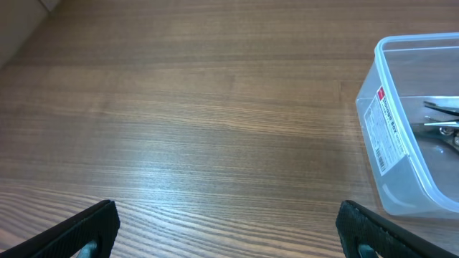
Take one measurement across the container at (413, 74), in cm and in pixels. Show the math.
Physical size: about 18.6 cm
Opposite edges: (407, 36), (407, 215)
Apparent size = 215 - 36 = 179 px
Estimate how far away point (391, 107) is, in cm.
21.3
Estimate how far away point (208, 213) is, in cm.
27.9
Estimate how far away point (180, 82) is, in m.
0.389
